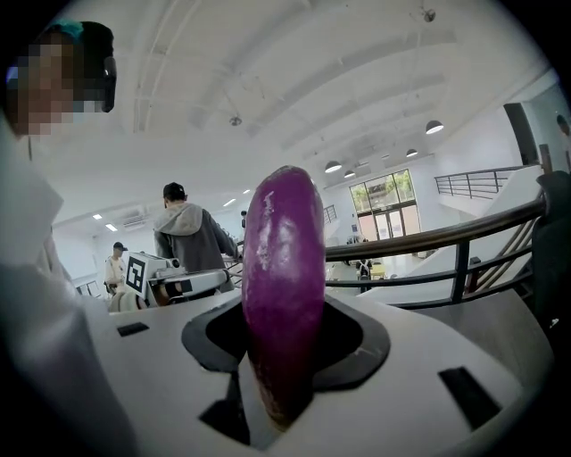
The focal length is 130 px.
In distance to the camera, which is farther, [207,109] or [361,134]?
[361,134]

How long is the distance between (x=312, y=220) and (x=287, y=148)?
479.5cm

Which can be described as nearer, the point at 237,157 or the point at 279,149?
the point at 237,157

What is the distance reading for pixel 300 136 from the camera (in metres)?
3.704

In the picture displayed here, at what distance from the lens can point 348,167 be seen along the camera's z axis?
604.5cm

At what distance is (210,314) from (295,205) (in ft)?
0.274

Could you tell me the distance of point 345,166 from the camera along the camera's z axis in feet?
19.804

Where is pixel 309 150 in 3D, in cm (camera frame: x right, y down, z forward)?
(78.8, -273.5, 453.9)

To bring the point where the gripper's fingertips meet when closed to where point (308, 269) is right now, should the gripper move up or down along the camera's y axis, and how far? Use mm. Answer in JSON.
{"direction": "up", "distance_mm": 26}

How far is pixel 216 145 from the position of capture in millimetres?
2694

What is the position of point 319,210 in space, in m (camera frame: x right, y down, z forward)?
(0.023, -0.010, 0.094)

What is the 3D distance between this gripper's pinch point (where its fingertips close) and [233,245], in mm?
1033

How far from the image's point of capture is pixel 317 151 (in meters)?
4.666

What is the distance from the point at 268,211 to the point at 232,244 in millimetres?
1050

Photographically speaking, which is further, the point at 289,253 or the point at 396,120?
the point at 396,120

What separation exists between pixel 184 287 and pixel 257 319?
0.155m

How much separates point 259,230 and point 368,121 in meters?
5.441

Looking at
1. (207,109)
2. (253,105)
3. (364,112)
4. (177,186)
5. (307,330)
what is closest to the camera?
(307,330)

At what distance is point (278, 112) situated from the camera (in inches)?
103.32

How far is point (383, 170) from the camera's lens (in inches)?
210.73

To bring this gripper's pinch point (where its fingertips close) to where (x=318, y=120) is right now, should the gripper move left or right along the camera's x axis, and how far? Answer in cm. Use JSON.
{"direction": "right", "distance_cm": 87.2}

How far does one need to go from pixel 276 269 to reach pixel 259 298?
0.070 ft

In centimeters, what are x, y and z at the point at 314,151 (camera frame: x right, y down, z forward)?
(100.8, -276.6, 463.8)

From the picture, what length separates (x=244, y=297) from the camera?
81 mm

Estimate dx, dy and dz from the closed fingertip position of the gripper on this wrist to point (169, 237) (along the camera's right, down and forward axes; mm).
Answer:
(-700, 26, 540)

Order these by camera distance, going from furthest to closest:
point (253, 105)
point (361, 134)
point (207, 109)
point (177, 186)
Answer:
point (361, 134) > point (253, 105) > point (207, 109) > point (177, 186)

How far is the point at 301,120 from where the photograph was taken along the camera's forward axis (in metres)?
3.060
